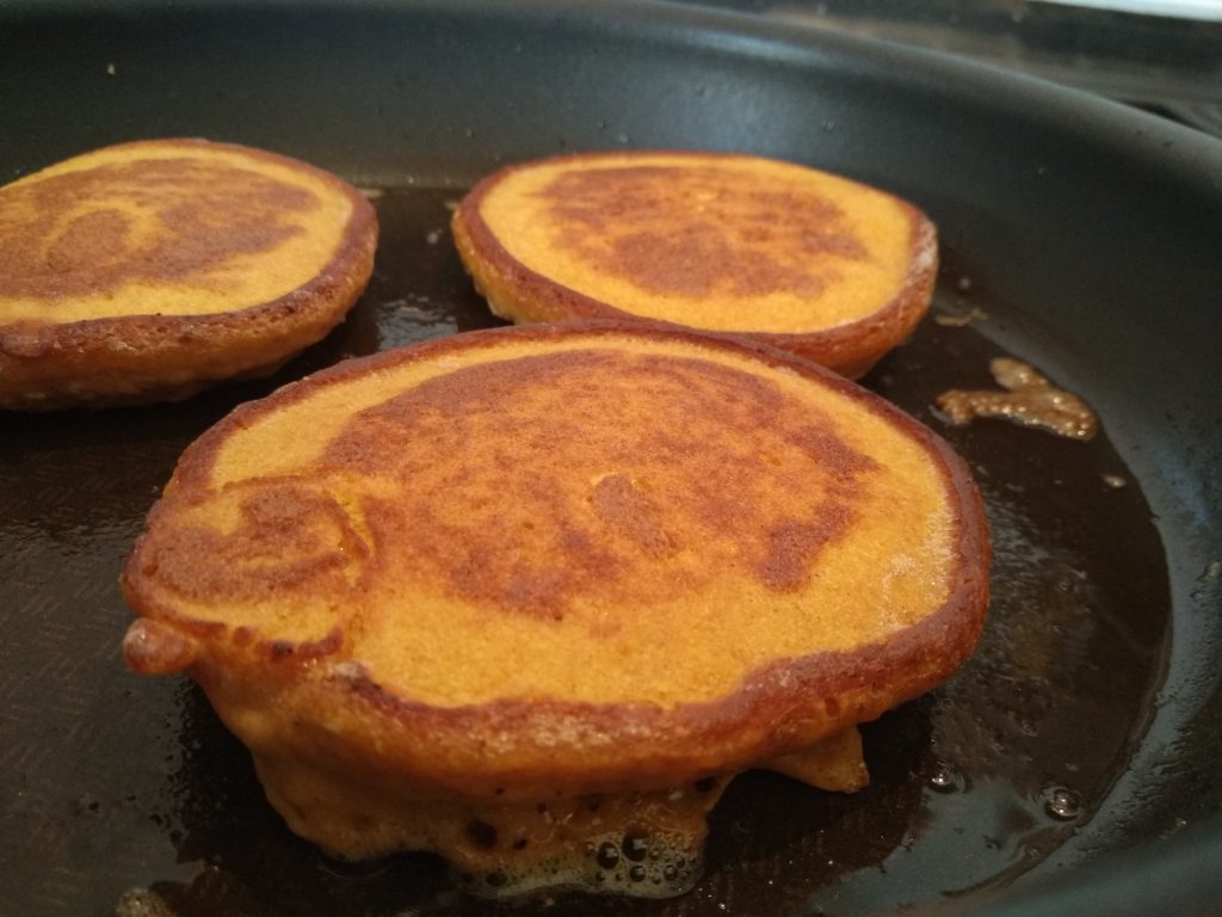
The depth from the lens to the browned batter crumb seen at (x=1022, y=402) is 9.8 inches.
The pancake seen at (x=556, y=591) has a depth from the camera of 6.5 inches.
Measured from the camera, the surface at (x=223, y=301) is 8.8 inches away.
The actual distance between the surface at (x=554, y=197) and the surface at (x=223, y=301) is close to 2.8 inches.
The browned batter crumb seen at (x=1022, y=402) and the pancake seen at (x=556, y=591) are 4.5 inches apart.
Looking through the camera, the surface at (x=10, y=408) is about 8.5 inches away.
